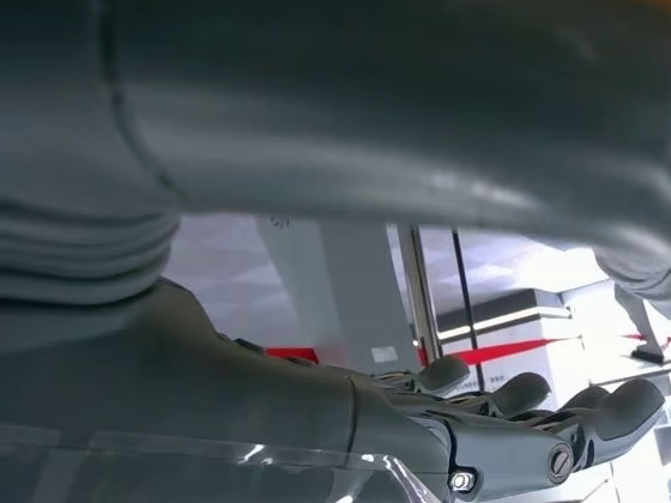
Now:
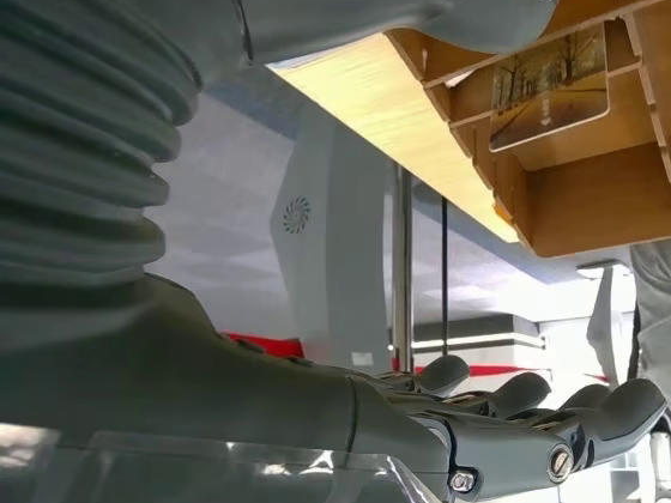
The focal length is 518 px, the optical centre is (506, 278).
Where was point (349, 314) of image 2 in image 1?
[361, 309]
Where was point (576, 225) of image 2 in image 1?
out of view
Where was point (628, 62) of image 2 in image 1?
out of view
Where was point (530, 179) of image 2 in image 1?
out of view
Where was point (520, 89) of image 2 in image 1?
out of view
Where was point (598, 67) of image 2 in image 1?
out of view
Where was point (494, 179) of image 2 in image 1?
out of view
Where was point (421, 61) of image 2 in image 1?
out of view
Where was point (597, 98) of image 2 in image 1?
out of view
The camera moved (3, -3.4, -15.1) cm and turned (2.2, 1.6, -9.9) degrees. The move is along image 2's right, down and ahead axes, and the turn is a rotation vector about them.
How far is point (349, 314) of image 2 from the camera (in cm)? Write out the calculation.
Match in image 1: (361, 309)
Lens distortion: small
Corrected for the turn = (361, 309) rotated by (-2.2, -1.6, 9.9) degrees = (340, 302)
Parallax in y = 302 - 314 = -12 px
Pixels from centre = 302 - 278 = 24 px
Depth = (focal length × move down - pixels from centre × move ahead) / parallax = (518 × (-3.4) - 24 × (-15.1)) / (-12) = (-1761.2 - (-362.4)) / (-12) = -1398.8 / (-12) = 116.6 cm
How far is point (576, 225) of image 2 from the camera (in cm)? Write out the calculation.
Match in image 1: out of view, so can't triangulate
Depth ≈ 32.0 cm
